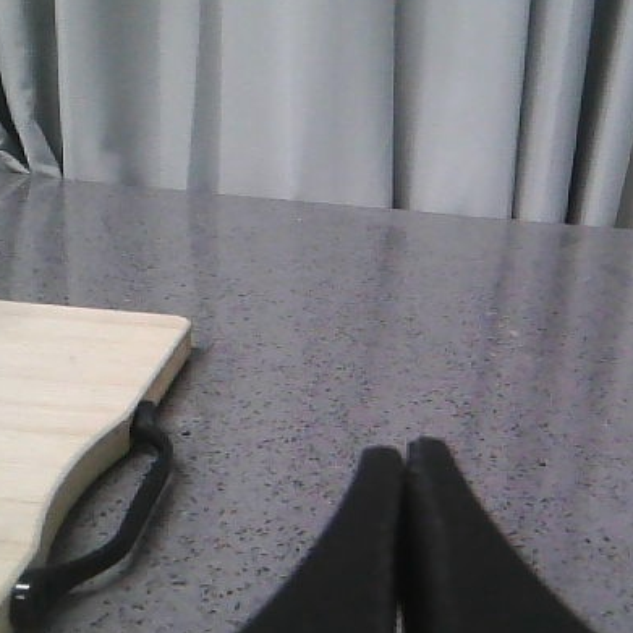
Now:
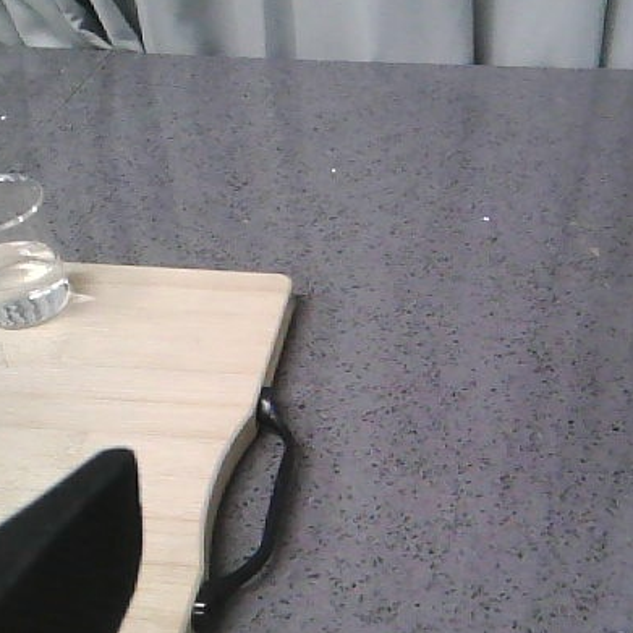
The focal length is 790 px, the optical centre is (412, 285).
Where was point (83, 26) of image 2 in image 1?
[2, 148]
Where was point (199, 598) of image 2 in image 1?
[25, 578]
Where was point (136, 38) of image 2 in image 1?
[56, 163]
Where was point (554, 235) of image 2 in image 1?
[472, 320]
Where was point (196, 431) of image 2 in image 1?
[54, 428]
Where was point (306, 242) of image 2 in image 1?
[210, 310]
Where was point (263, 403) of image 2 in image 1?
[140, 415]
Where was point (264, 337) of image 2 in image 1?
[152, 360]
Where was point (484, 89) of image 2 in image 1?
[403, 224]
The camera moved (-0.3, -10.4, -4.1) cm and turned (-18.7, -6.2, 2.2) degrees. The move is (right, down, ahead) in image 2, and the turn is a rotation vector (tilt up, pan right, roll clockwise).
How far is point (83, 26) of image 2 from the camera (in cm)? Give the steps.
Same point in image 1: (2, 148)
Lens distortion: small
With the camera's turn undone = (2, 148) rotated by (18.7, 6.2, -2.2) degrees = (56, -113)
Disparity in y = -113 - 26 = -139 px
Pixels from centre = -113 - 285 = -398 px
Depth = (focal length · move down - pixels from centre · move ahead) / disparity = (790 · (-10.4) - (-398) · (-4.1)) / (-139) = (-8216 - 1631.8) / (-139) = -9847.8 / (-139) = 70.8 cm
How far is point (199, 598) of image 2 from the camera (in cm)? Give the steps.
Same point in image 1: (25, 578)
Lens distortion: small
With the camera's turn undone = (25, 578) rotated by (18.7, 6.2, -2.2) degrees = (152, 313)
Disparity in y = 313 - 598 = -285 px
Pixels from centre = 313 - 285 = 28 px
Depth = (focal length · move down - pixels from centre · move ahead) / disparity = (790 · (-10.4) - 28 · (-4.1)) / (-285) = (-8216 - (-114.8)) / (-285) = -8101.2 / (-285) = 28.4 cm
